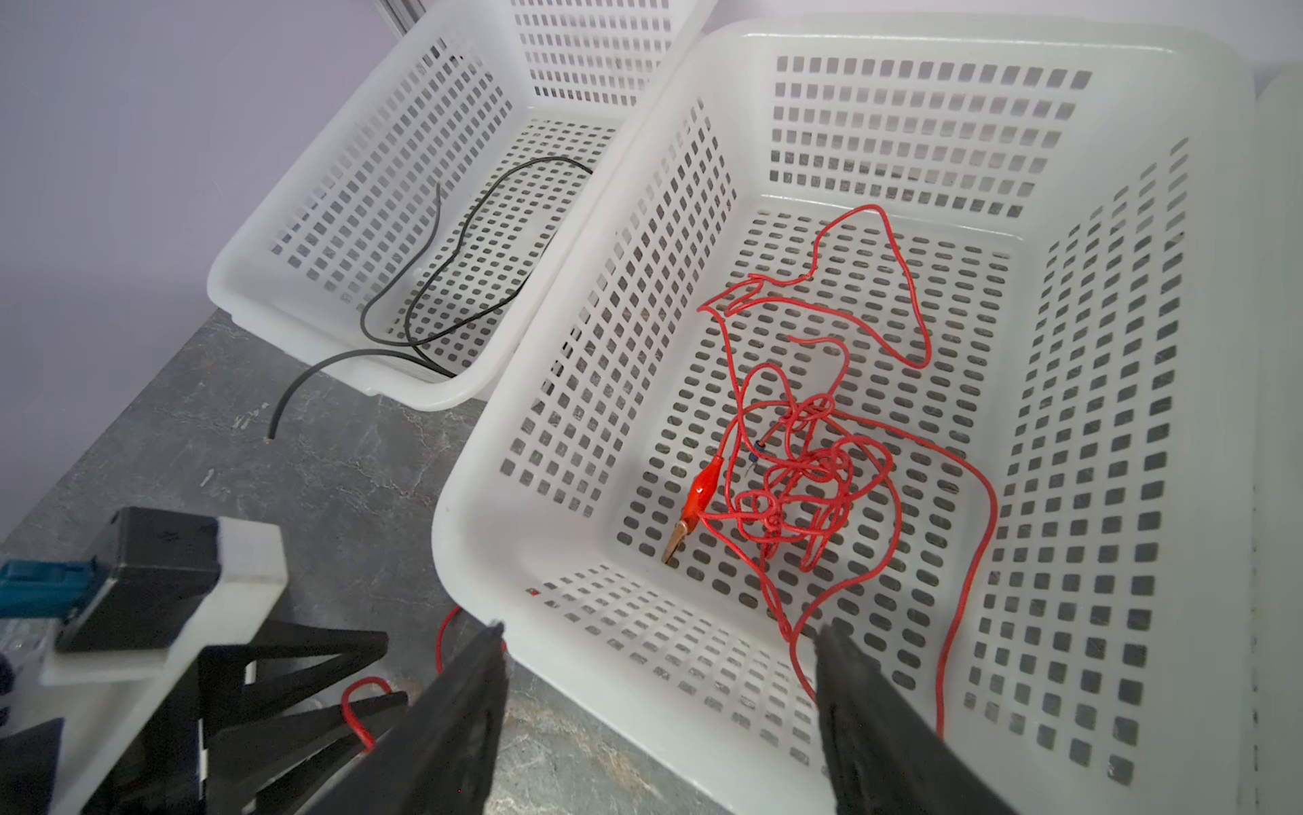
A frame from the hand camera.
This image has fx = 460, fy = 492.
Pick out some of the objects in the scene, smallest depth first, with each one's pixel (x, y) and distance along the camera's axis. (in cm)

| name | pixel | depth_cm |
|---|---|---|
| white plastic basket | [1068, 202] | 26.1 |
| red alligator clip | [704, 488] | 26.2 |
| white plastic basket | [477, 90] | 43.5 |

